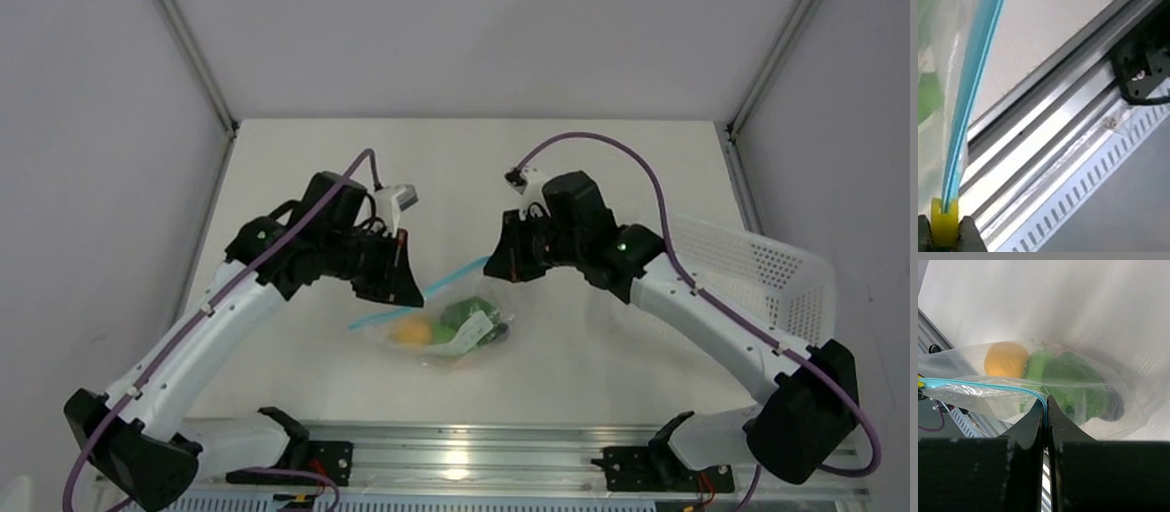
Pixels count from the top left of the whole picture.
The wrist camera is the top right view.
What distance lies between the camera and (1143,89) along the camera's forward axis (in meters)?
0.548

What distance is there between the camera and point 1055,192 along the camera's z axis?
19.79 inches

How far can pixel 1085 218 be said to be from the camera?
54.0 cm

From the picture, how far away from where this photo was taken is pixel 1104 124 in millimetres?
531

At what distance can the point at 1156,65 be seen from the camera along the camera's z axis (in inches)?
21.72

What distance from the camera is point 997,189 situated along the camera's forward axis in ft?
1.492

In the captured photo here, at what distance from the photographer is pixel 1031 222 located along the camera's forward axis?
0.488m

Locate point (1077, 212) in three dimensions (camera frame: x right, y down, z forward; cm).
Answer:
(3.3, 9.0, 53.0)

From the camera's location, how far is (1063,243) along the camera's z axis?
1.720 feet

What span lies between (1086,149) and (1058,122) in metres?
0.050

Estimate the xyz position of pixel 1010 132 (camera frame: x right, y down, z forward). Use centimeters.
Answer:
(-3.1, 0.6, 45.3)

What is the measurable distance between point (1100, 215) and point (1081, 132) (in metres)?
0.102

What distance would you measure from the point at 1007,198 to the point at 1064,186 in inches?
2.76

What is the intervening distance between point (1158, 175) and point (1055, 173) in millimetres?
165
